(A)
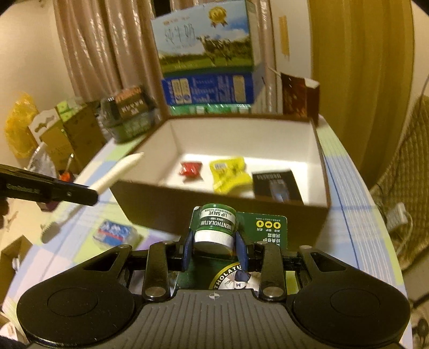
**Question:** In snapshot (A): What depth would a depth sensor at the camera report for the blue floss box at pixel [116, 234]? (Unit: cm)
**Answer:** Along the camera's viewing axis, the blue floss box at pixel [116, 234] is 31.7 cm out.

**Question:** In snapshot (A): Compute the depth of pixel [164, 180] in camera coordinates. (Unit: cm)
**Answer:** The depth of pixel [164, 180] is 45.5 cm.

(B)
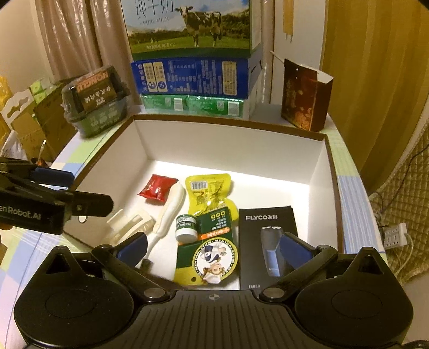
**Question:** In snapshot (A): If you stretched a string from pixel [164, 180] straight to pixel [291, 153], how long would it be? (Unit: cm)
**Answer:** The straight-line distance between pixel [164, 180] and pixel [291, 153] is 29.7 cm.

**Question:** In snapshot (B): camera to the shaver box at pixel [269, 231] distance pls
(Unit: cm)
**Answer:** The z-distance from the camera to the shaver box at pixel [269, 231] is 25.0 cm.

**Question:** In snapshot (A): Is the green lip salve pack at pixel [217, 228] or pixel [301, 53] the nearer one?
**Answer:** When the green lip salve pack at pixel [217, 228] and pixel [301, 53] are compared by distance to the camera, the closer is the green lip salve pack at pixel [217, 228].

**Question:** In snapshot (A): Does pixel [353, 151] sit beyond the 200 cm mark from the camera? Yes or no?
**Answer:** No

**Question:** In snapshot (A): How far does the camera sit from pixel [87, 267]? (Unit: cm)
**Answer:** Seen from the camera, pixel [87, 267] lies at a depth of 6.2 cm.

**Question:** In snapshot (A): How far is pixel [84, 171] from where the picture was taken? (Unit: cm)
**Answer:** By my estimate, pixel [84, 171] is 55.0 cm from the camera.

